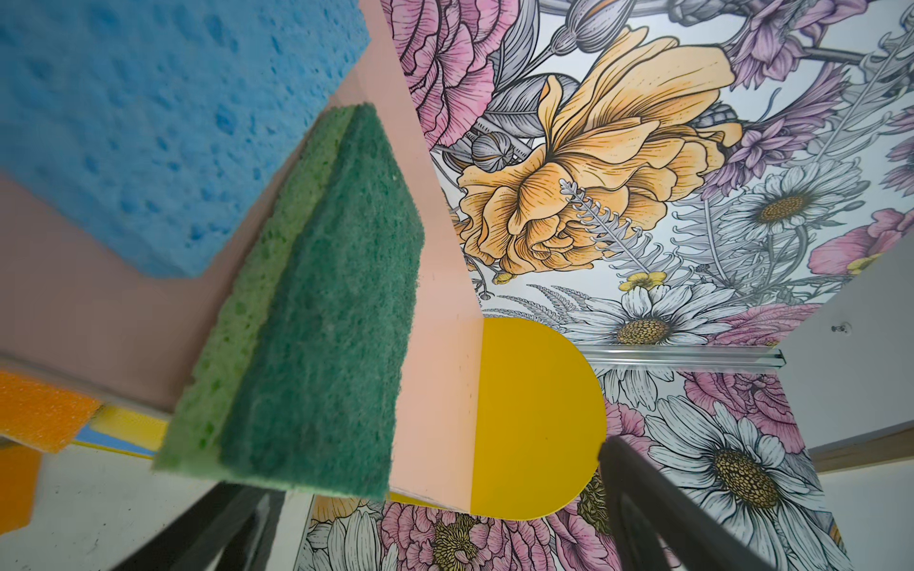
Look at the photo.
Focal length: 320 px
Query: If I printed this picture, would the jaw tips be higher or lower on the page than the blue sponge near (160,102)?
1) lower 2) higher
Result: 1
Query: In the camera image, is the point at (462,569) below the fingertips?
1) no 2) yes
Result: 2
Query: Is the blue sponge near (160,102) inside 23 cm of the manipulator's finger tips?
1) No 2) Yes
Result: 2
